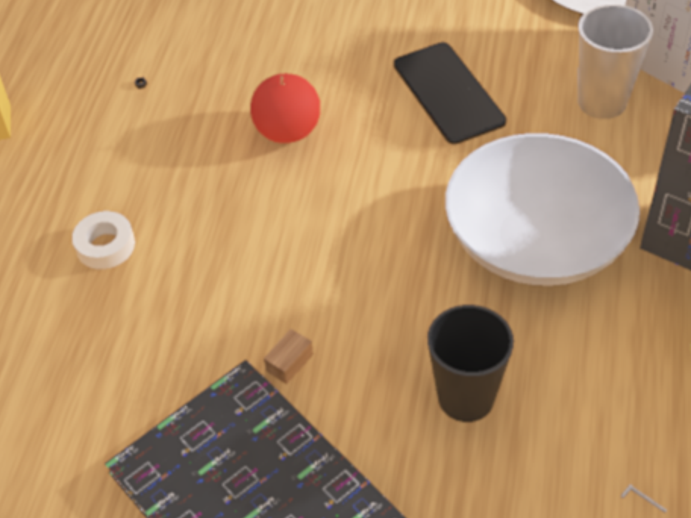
Checking: how far is the block seen at (288, 356) from my camera right now? (Unit: m)
approx. 1.045 m

From the camera's point of view, is the surface at (523, 171) more than 3 m away? (yes/no)
no

From where this photo was taken, how far away is the surface at (490, 255)? (Unit: m)
approx. 1.123 m

